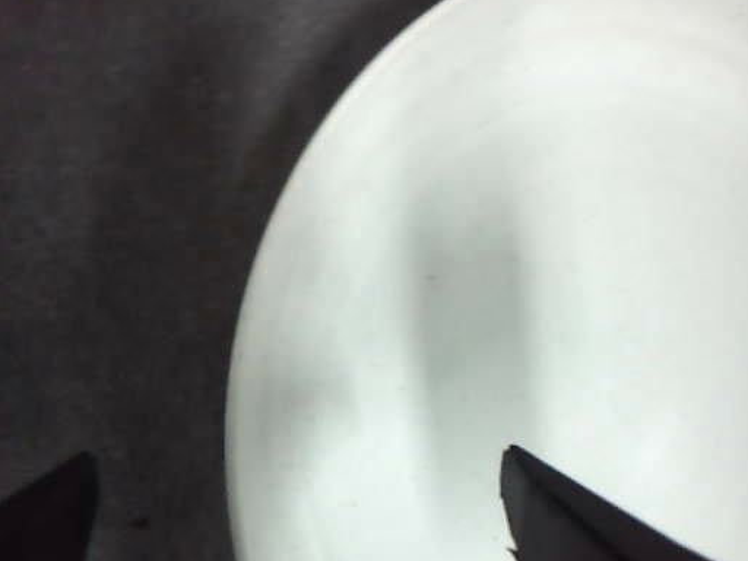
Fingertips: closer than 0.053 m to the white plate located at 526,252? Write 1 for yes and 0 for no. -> 0
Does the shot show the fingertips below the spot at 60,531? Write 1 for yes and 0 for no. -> 0
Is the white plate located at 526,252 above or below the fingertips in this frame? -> above
